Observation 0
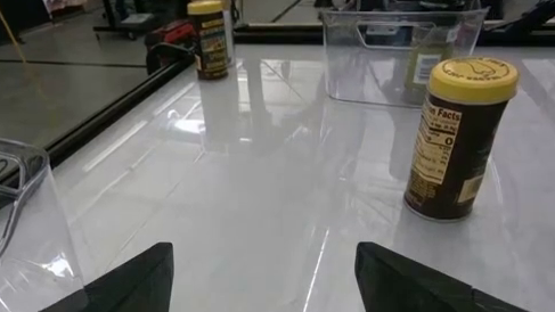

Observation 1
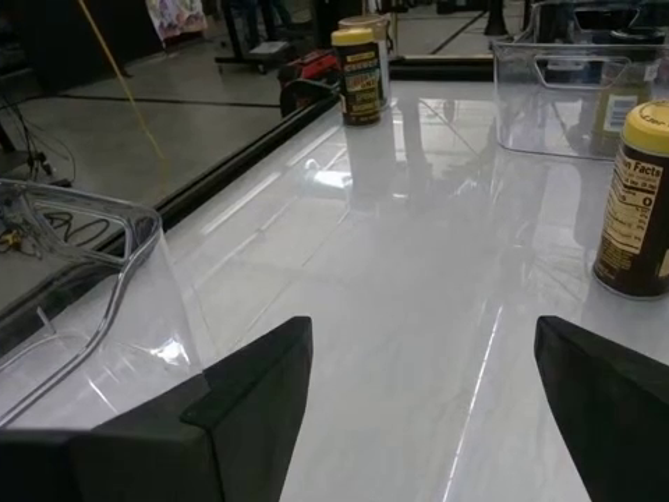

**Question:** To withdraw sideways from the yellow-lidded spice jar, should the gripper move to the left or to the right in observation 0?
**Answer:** left

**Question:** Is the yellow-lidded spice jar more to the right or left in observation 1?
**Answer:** right

